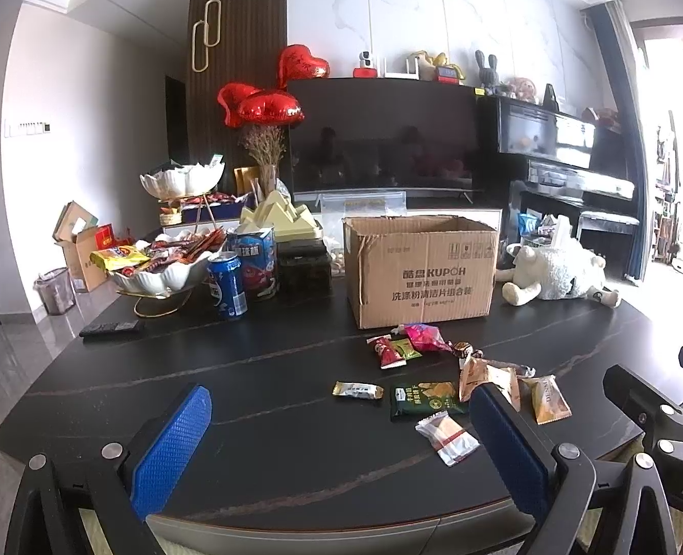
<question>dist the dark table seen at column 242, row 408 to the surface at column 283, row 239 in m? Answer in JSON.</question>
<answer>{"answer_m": 0.422}</answer>
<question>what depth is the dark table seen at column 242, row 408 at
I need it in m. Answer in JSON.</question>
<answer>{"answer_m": 0.337}</answer>
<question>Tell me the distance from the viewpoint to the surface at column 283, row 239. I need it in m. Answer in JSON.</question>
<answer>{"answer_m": 0.683}</answer>
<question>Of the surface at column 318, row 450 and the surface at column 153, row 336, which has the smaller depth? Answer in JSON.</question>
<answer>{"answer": "surface at column 318, row 450"}</answer>
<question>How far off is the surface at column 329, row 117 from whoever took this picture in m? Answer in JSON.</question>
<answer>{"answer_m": 1.671}</answer>
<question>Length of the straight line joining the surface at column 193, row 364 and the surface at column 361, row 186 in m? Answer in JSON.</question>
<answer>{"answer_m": 1.636}</answer>
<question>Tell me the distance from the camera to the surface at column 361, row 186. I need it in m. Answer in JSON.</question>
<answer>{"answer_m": 1.859}</answer>
